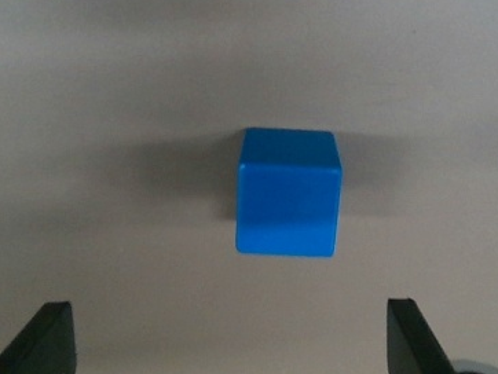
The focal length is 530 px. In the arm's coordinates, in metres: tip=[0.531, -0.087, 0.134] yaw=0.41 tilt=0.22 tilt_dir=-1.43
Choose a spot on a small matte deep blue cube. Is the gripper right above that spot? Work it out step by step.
Small matte deep blue cube: pixel (288, 168)
Spot straight below the gripper: (252, 175)
Error right in the picture ≈ 0.017 m
Error up in the picture ≈ 0.004 m
Picture right, in the arm's axes = (cos(yaw), sin(yaw)) = (cos(0.41), sin(0.41)) = (0.917, 0.399)
Picture up, in the arm's axes = (-sin(yaw), cos(yaw)) = (-0.399, 0.917)
Move = error right × picture right + error up × picture up = 0.017 × (0.917, 0.399) + 0.004 × (-0.399, 0.917) = (0.014, 0.010) m
New position = tip + move = (0.531, -0.087) + (0.014, 0.010) = (0.545, -0.077) m
Distance to move = √(0.014² + 0.010²) = 0.017 m
Lined up (within 0.02 m)? 0.017 < 0.02, so yes
